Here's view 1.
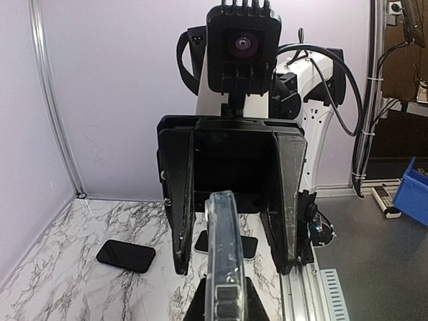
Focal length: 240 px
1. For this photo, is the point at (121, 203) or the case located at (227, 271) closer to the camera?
It looks like the case located at (227, 271) is nearer.
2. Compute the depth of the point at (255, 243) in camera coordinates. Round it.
55 centimeters or so.
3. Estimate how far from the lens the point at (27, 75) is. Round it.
60 centimeters.
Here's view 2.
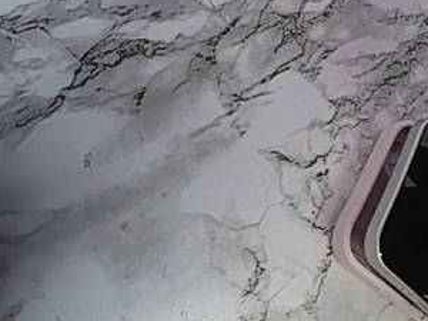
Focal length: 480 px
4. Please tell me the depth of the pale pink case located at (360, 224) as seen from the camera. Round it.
19 centimeters or so.
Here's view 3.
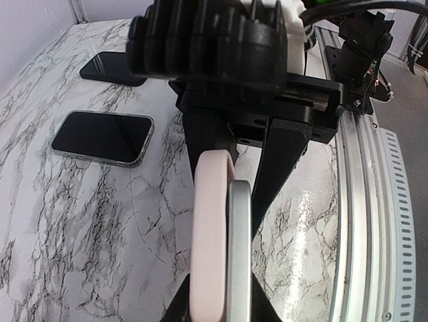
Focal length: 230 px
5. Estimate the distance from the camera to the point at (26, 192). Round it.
Looks like 24 centimeters.
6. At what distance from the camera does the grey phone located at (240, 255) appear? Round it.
Roughly 7 centimeters from the viewpoint.
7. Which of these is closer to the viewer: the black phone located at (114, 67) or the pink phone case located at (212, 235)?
The pink phone case.
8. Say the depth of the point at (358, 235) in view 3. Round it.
I'd say 22 centimeters.
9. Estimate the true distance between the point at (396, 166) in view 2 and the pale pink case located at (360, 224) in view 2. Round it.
The distance is about 3 centimeters.
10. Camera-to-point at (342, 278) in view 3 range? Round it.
I'd say 19 centimeters.
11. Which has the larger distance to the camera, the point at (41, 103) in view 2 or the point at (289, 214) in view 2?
The more distant is the point at (289, 214) in view 2.
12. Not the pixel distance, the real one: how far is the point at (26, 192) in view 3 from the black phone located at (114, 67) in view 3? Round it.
I'd say 25 centimeters.
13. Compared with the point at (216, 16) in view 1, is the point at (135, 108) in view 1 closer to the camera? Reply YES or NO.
NO
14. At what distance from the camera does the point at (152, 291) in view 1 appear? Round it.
Roughly 46 centimeters from the viewpoint.
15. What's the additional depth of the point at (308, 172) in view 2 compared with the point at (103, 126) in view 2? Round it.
3 centimeters farther.
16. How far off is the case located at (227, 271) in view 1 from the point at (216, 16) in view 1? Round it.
Estimated: 10 centimeters.
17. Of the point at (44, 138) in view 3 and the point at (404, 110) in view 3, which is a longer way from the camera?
I think the point at (404, 110) in view 3.
